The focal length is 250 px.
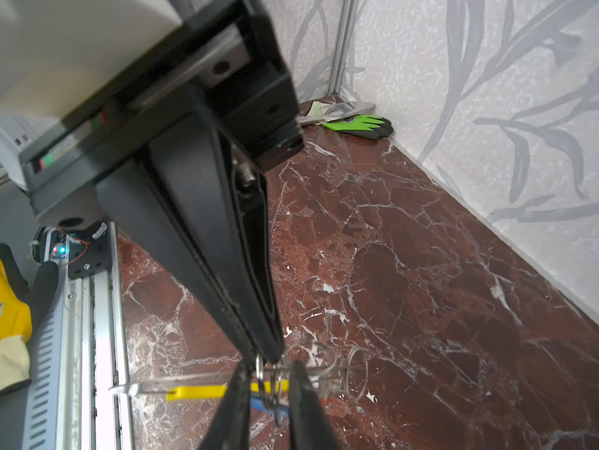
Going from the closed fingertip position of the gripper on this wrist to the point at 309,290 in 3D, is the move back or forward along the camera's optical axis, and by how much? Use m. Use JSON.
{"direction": "forward", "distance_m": 0.355}

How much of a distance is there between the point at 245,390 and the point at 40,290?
0.503 metres

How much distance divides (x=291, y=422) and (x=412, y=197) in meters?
0.601

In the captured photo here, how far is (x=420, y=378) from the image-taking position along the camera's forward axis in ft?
1.285

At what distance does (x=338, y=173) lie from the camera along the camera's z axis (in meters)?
0.635

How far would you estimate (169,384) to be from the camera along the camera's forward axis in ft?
1.108

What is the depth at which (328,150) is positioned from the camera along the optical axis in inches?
26.94

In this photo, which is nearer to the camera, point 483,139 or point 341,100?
point 483,139

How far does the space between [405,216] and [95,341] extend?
612 mm

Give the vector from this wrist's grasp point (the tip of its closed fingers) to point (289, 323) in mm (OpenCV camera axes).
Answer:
(-6, 99, 317)

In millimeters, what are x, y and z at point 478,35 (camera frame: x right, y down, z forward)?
(330, -334, 528)

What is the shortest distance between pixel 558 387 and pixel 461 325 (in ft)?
0.422

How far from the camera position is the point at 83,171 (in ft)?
0.239

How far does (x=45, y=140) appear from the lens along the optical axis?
77 mm

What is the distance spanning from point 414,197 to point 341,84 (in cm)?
48.2

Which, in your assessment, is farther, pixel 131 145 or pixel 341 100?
pixel 341 100

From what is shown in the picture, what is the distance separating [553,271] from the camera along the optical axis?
540 mm

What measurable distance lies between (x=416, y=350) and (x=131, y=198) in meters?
0.451

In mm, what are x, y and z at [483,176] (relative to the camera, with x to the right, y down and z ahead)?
(384, -97, 597)

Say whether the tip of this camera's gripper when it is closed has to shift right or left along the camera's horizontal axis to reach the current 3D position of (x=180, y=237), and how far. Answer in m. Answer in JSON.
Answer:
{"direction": "left", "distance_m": 0.024}

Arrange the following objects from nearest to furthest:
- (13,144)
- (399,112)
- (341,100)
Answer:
(13,144) < (399,112) < (341,100)

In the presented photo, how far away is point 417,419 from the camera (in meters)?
0.361

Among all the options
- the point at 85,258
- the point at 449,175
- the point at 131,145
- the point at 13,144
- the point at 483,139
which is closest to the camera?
the point at 131,145

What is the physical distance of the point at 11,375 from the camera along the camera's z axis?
29.2 centimetres

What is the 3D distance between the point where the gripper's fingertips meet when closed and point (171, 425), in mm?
335

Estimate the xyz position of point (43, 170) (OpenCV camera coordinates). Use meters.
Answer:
(-0.087, -0.017, 0.075)
